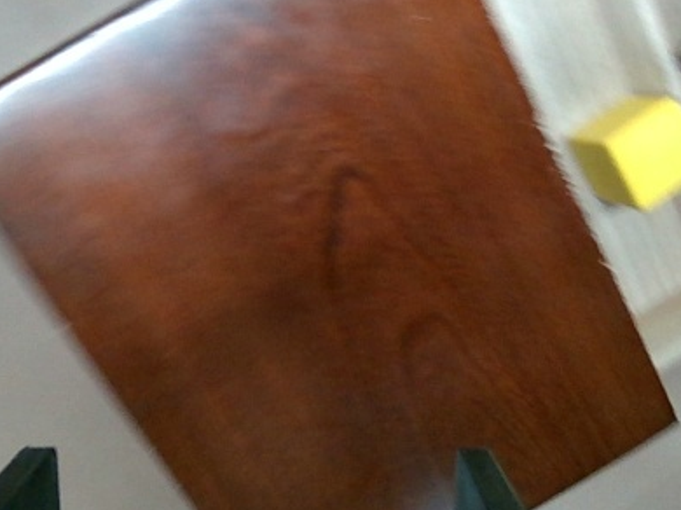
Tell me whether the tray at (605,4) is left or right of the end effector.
right
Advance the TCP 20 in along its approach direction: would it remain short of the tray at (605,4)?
no
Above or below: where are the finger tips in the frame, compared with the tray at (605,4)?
below
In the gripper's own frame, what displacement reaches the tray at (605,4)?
right: 7.8 in, up: 6.8 in, forward: 10.4 in
